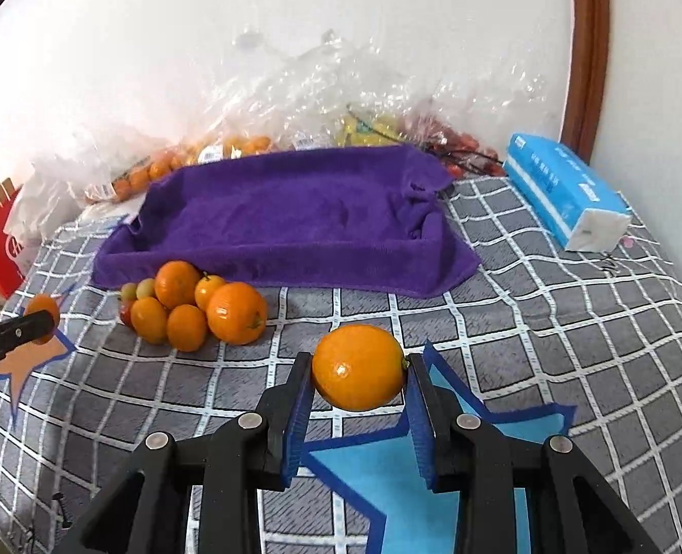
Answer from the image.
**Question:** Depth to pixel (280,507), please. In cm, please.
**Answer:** 12.8 cm

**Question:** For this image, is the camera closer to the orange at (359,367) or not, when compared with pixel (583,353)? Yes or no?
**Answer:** yes

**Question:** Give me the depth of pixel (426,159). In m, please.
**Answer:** 0.341 m

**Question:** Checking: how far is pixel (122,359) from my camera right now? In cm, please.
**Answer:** 20.8 cm

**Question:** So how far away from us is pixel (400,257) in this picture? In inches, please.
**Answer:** 9.0 in

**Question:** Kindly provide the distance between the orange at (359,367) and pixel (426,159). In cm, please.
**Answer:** 30.8 cm

